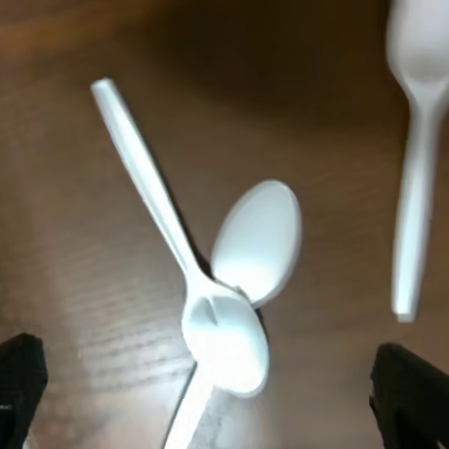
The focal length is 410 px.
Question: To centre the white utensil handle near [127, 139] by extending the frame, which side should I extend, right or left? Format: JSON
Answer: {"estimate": "left"}

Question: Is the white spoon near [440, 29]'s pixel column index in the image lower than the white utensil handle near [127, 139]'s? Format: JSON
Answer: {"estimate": "no"}

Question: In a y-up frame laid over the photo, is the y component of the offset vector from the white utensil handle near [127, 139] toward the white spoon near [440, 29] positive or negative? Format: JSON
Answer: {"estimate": "positive"}

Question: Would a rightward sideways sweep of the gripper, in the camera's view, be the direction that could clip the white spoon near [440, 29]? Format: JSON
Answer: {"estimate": "yes"}

